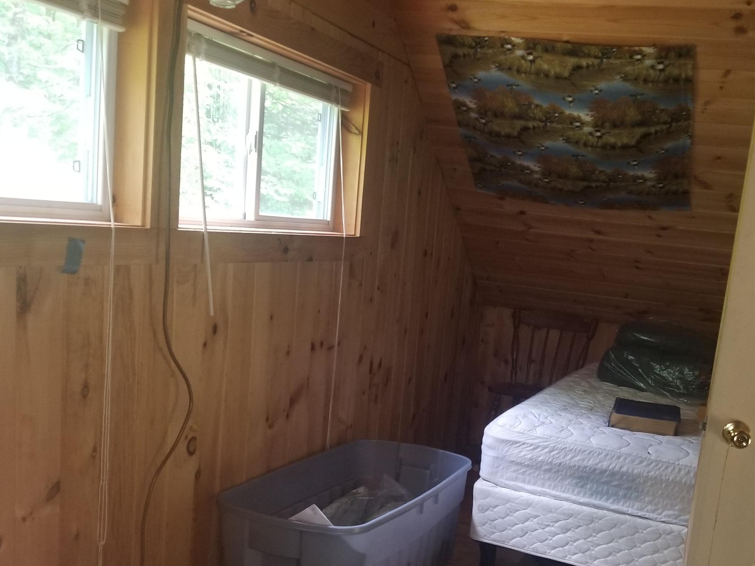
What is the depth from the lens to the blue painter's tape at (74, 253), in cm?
189.2
